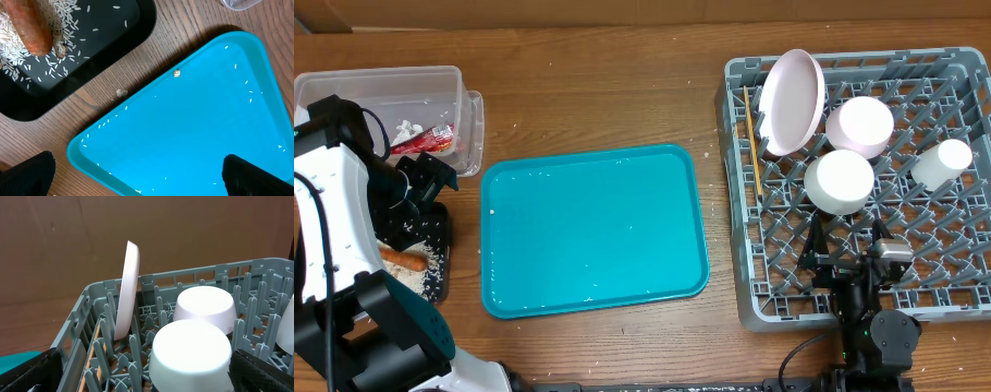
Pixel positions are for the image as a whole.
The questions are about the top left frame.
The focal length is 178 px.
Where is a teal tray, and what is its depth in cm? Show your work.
Position in the image: (198, 125)
Edges: (81, 172), (283, 103)
Apparent span = sqrt((283 - 81)^2 + (172 - 103)^2) = 213 px
Actual span: about 31.8 cm
Distance from the camera = focal length * actual span / apparent span = 178 * 31.8 / 213 = 26.6 cm
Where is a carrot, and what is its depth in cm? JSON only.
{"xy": [29, 24], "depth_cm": 15.1}
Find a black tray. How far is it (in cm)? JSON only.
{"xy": [89, 60], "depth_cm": 20.0}
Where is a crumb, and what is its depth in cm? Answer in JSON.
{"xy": [121, 93], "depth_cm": 23.4}
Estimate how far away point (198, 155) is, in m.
0.307
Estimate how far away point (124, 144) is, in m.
0.274
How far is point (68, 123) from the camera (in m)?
0.249
